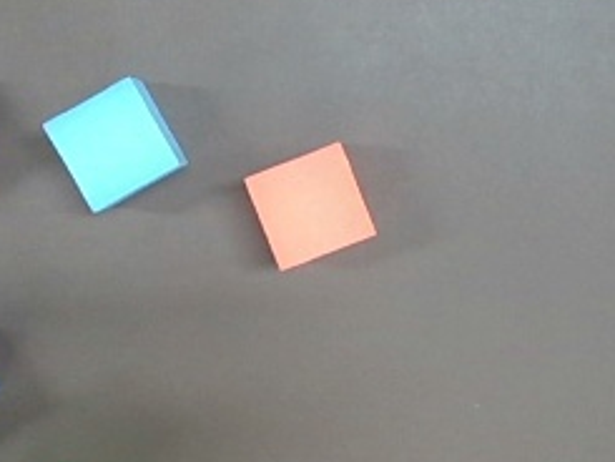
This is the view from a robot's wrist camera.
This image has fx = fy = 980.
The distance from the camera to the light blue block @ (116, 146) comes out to 57.5 centimetres.
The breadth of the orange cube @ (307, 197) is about 6.1 centimetres.
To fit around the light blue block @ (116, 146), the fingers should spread 6.3 centimetres.
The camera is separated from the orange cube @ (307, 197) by 58.0 centimetres.
